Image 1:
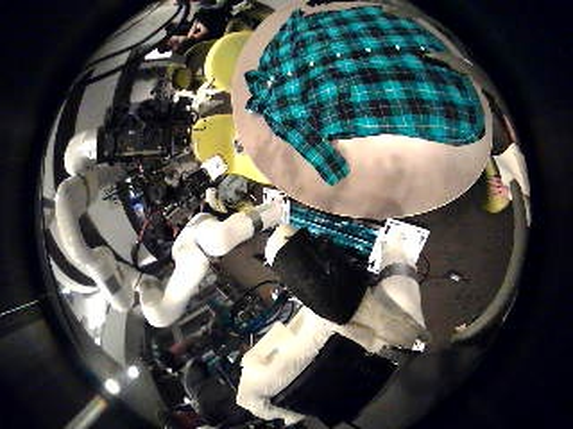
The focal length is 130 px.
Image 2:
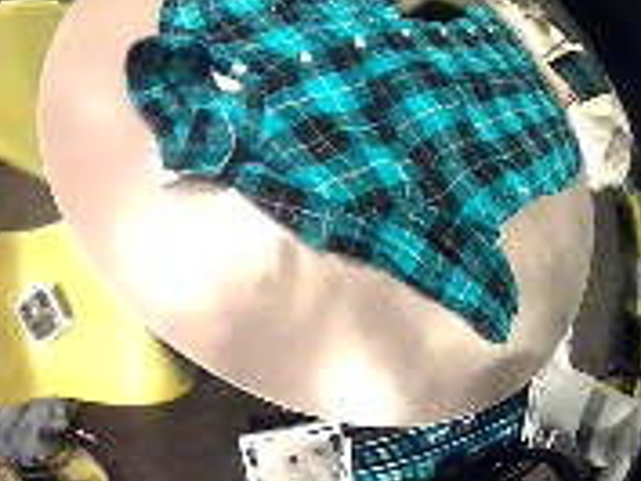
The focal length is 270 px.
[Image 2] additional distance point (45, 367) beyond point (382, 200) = 13.9 cm.
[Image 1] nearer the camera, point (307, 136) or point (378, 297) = Point (378, 297).
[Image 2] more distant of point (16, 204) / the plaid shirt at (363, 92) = Point (16, 204).
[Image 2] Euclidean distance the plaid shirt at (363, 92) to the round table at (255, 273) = 21.3 cm.
